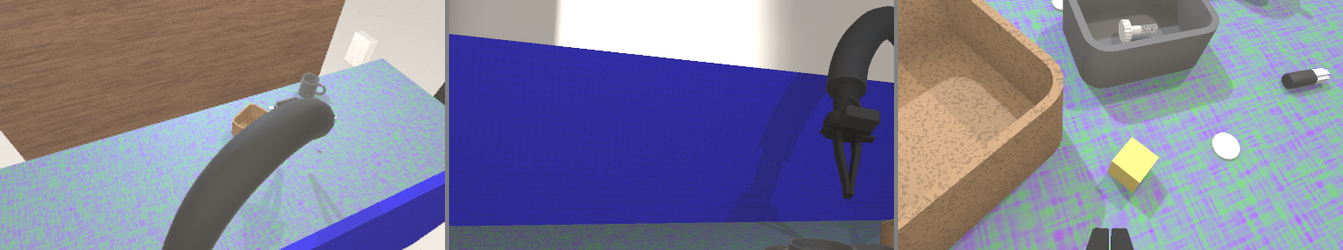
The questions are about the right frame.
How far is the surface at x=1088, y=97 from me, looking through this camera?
25.7 cm
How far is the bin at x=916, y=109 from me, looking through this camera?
22.6 cm
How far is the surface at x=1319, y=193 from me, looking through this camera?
25.2 cm
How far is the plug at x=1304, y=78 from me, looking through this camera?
28.9 cm
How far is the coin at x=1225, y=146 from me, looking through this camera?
25.5 cm
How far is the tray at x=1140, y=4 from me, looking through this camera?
30.7 cm
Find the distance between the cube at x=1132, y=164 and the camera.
21.3 cm
